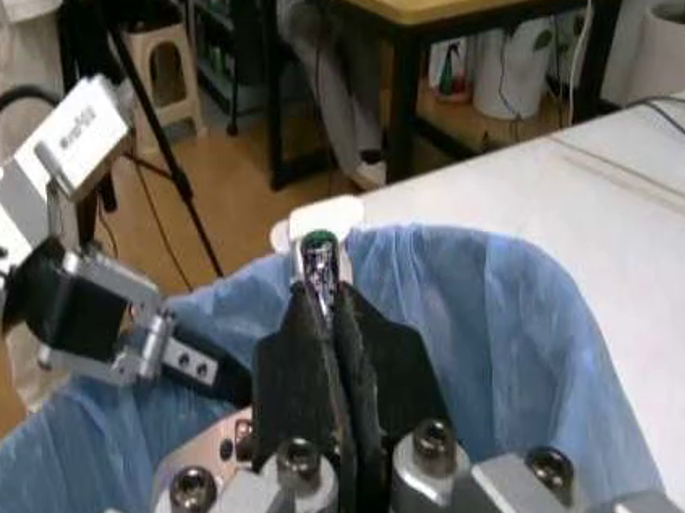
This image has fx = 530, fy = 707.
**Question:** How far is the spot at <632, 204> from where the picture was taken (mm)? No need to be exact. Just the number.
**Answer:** 617

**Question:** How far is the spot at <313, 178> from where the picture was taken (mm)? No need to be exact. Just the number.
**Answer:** 2394

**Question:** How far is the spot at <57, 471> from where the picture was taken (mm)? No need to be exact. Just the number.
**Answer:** 214

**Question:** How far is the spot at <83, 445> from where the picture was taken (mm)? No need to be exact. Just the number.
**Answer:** 227

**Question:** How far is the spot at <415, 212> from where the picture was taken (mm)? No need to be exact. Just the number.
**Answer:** 602

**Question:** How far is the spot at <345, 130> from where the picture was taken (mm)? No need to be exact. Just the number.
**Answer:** 2150

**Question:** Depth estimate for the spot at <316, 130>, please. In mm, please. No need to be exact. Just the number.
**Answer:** 2509

